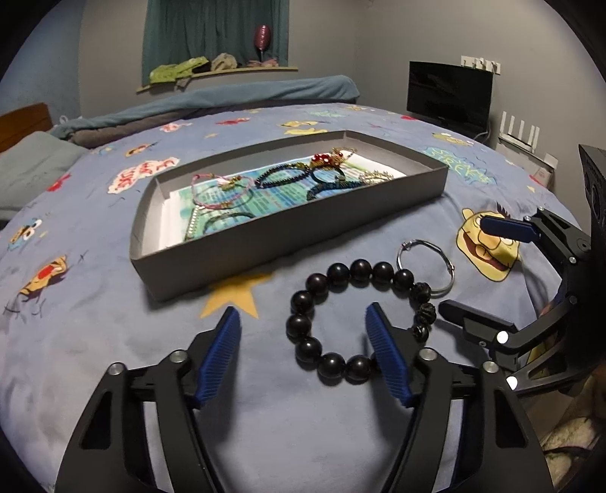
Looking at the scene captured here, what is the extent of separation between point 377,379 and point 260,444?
0.234 ft

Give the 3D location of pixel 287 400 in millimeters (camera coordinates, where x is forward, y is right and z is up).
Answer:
(102, -8, -76)

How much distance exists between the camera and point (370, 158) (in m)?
0.310

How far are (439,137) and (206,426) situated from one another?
2.545 feet

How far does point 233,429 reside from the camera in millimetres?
87

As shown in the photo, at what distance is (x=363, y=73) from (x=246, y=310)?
8.822 ft

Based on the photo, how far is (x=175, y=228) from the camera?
0.637 ft

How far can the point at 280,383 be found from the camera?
10.8 centimetres

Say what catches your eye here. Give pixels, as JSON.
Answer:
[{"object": "black round-bead bracelet", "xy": [356, 319]}]

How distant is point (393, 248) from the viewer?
0.546ft

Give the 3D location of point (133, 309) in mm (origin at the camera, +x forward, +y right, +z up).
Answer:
(122, -114, -39)

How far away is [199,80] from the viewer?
161.6 centimetres

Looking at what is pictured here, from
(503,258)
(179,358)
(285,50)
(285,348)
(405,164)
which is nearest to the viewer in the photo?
(179,358)

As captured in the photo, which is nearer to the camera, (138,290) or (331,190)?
(138,290)

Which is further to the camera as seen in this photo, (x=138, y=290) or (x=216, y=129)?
(x=216, y=129)

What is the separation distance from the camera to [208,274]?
5.36 inches

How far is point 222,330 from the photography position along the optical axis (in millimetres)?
92

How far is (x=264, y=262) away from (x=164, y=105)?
3.964ft
